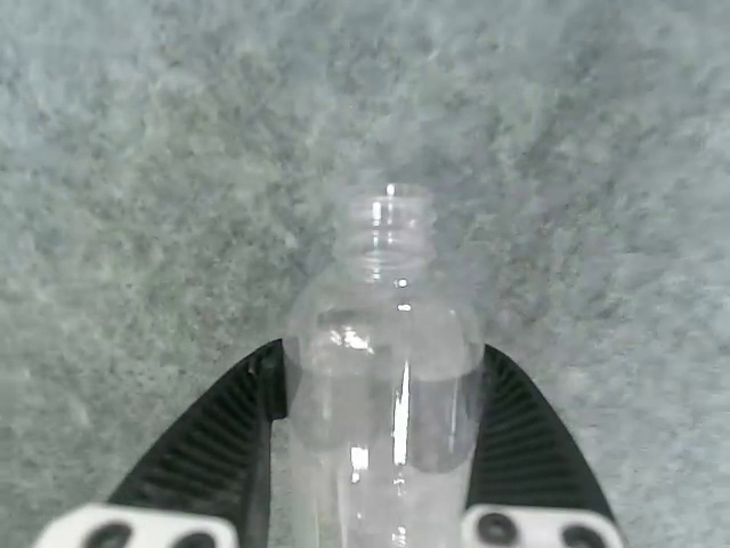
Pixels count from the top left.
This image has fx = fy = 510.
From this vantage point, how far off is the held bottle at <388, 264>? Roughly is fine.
approximately 12 cm
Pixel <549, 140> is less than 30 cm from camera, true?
yes
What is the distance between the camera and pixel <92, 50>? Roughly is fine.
approximately 11 cm
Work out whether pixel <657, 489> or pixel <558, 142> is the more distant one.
pixel <657, 489>
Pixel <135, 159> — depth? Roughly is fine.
approximately 12 cm
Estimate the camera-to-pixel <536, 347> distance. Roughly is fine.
approximately 15 cm
